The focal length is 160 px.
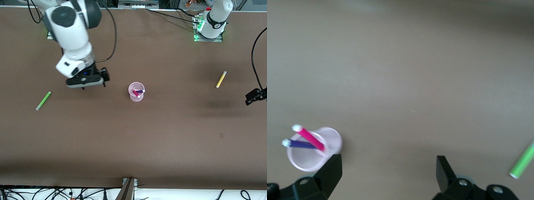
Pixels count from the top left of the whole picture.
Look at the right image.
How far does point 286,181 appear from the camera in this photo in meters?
0.456

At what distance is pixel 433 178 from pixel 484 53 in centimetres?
38.8

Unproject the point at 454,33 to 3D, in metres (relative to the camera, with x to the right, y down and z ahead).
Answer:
(0.155, -0.197, 0.471)

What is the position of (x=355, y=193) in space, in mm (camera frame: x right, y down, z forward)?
(-130, 264, 453)

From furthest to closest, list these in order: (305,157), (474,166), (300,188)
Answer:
(474,166) → (305,157) → (300,188)

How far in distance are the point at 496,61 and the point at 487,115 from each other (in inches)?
6.20

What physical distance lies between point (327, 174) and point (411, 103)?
1.168 feet

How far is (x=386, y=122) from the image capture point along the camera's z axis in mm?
461

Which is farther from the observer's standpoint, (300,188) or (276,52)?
(276,52)

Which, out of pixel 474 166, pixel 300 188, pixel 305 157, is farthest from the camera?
pixel 474 166

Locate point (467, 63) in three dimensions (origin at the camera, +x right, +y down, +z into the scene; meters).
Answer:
(0.192, -0.109, 0.467)

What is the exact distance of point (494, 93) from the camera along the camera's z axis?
462mm

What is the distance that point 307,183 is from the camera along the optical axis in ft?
0.343

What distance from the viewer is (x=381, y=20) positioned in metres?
0.475

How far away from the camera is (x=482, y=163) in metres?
0.453

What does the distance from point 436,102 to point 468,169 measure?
0.689ft

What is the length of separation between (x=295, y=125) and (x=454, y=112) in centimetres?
46.2

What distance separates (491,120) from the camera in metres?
0.458

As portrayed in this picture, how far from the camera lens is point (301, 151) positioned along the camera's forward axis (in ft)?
1.328

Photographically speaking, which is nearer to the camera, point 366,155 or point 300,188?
point 300,188

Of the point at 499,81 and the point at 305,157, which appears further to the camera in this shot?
the point at 499,81

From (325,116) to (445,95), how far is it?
1.148ft

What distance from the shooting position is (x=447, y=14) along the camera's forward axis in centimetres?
47.4
